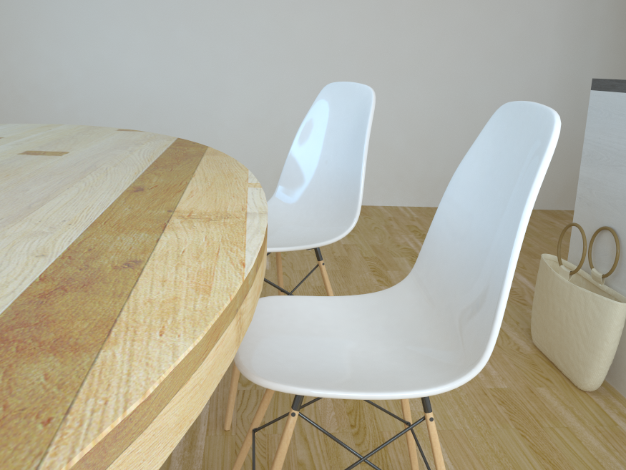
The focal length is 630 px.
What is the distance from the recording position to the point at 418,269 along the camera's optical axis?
1323 mm

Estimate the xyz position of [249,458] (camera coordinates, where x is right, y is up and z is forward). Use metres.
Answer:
(-0.15, -0.54, 1.58)

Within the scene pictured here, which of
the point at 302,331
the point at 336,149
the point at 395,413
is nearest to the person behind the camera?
the point at 302,331

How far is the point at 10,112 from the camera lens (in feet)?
13.4

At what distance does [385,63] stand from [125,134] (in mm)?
2788

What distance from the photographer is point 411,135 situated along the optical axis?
4370 mm

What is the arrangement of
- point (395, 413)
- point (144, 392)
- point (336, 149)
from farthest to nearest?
point (336, 149) > point (395, 413) > point (144, 392)

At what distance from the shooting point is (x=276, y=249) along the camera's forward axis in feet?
5.42

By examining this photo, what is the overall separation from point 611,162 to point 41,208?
1748 mm

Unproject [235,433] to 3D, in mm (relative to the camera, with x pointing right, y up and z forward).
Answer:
(-200, -515, 1679)

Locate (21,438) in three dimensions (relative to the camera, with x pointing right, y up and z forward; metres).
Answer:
(-0.16, -0.11, 0.37)

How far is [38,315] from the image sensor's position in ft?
1.76

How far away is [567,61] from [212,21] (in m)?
2.45

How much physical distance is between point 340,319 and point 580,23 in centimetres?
387

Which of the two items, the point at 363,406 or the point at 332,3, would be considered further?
the point at 332,3

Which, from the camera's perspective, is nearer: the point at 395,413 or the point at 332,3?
the point at 395,413

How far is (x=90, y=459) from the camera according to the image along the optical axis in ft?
1.20

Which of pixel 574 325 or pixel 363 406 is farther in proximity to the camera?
pixel 574 325

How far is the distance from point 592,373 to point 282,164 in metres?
2.81

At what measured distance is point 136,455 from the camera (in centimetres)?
42

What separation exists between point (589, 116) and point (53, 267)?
1963mm

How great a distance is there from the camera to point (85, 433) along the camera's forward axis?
0.37m

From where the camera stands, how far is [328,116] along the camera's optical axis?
1.97 metres
